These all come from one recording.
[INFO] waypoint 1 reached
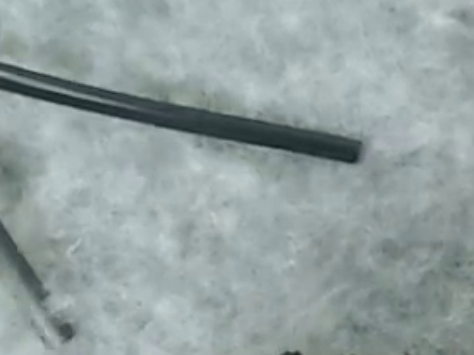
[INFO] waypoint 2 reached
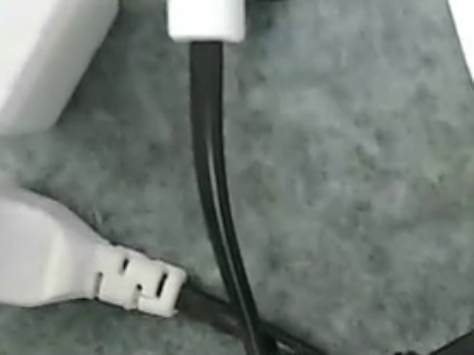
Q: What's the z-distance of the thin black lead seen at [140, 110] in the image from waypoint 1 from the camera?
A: 14.9cm.
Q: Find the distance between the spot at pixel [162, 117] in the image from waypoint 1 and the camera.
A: 14.8cm.
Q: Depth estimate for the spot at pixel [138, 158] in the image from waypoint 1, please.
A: 14.9cm.
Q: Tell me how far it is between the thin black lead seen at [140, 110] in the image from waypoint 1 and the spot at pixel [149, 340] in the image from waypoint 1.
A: 4.3cm.
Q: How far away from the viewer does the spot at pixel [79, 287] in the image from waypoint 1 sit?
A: 14.8cm.
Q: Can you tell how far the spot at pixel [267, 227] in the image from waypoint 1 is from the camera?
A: 14.7cm.
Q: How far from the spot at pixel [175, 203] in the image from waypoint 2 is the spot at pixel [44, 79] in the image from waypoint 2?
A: 3.4cm.
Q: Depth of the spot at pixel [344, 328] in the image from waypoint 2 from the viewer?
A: 15.3cm.
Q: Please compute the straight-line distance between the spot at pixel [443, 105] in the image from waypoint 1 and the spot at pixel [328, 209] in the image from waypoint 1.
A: 3.0cm.
